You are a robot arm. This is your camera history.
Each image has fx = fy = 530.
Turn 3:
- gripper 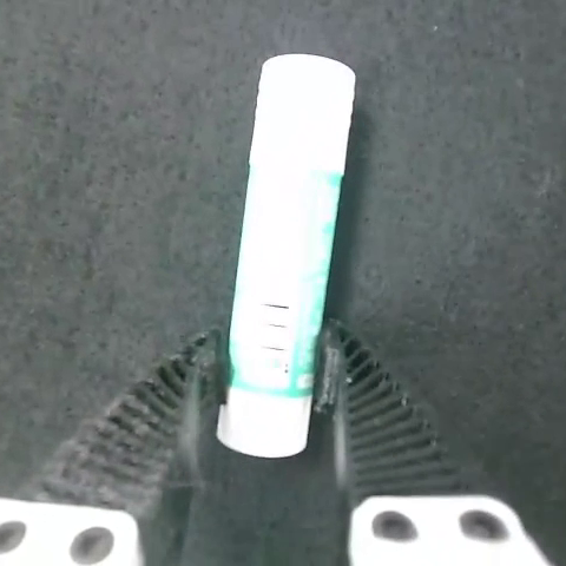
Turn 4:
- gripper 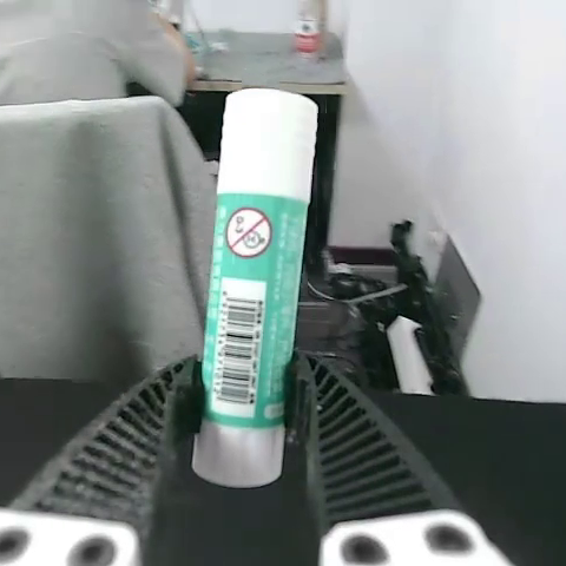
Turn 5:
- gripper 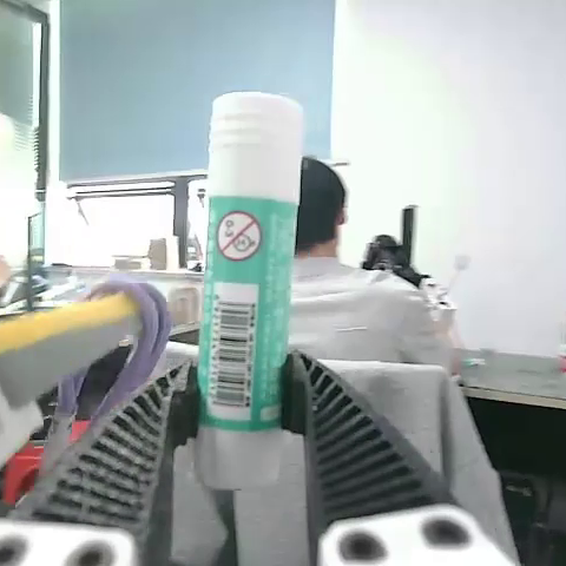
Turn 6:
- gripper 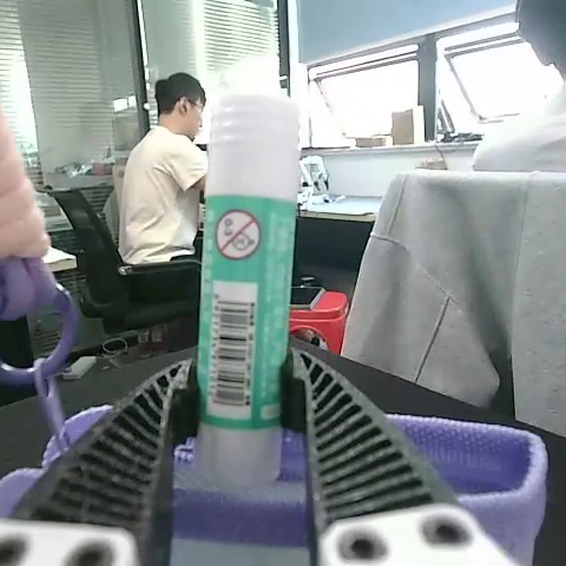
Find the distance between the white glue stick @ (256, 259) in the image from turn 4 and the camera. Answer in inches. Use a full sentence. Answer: The distance between the lens and the white glue stick @ (256, 259) in the image from turn 4 is 5 inches.
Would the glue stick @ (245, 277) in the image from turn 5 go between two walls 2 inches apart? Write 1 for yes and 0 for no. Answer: 1
